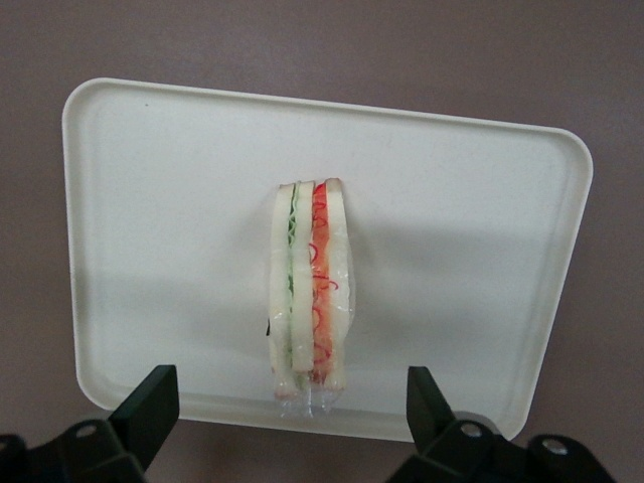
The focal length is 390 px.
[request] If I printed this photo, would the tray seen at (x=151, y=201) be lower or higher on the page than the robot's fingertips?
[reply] higher
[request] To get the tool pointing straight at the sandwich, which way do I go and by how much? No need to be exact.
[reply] right: 0 cm, up: 1 cm
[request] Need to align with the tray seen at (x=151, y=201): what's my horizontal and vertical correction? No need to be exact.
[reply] left: 12 cm, up: 6 cm
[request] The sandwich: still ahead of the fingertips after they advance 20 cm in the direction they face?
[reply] no
